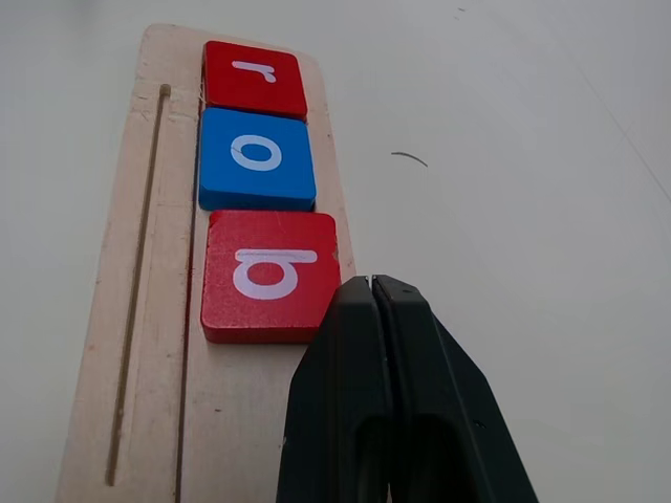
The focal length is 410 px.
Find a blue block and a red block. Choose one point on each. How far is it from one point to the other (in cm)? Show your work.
Blue block: pixel (255, 156), depth ≈ 10.4 cm
Red block: pixel (271, 283), depth ≈ 9.6 cm
Offset across the image ≈ 3.2 cm
Depth offset = 10.4 − 9.6 = 0.8 cm
Distance = √(offset across the image² + depth offset²) = √(3.2² + 0.8²) = 3.3 cm
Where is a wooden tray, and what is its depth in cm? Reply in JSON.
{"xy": [178, 418], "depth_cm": 8.3}
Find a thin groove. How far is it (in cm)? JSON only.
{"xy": [164, 93], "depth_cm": 11.9}
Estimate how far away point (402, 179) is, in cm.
13.7
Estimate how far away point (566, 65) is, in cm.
22.5
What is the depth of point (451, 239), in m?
0.13
